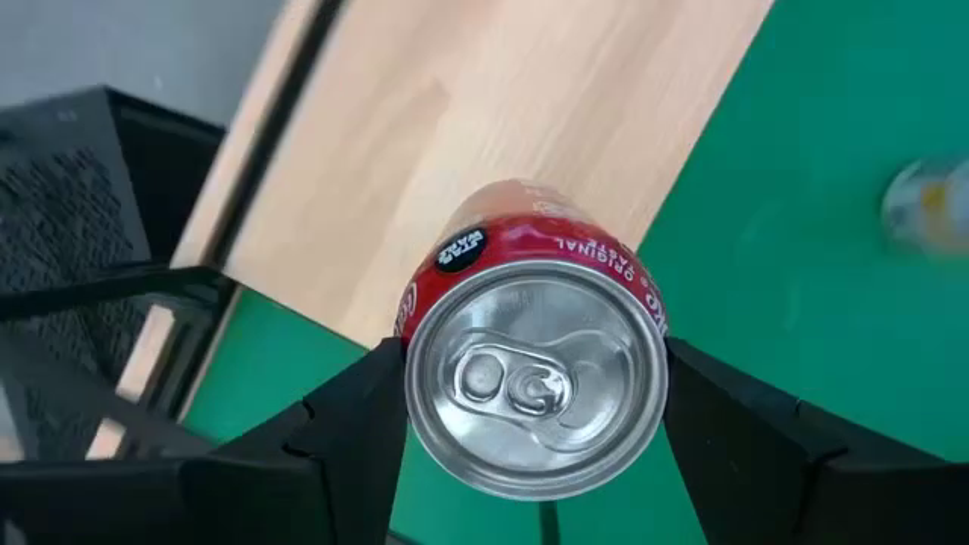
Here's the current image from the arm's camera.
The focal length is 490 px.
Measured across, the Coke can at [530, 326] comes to 0.062 meters.
